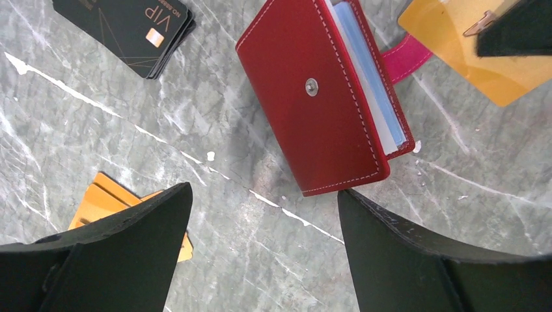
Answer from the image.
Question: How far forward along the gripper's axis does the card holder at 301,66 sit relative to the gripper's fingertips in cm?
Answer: 4.4 centimetres

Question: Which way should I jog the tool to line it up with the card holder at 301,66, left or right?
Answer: right

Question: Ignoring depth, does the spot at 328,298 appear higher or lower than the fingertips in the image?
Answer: lower

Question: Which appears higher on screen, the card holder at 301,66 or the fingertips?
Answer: the card holder at 301,66

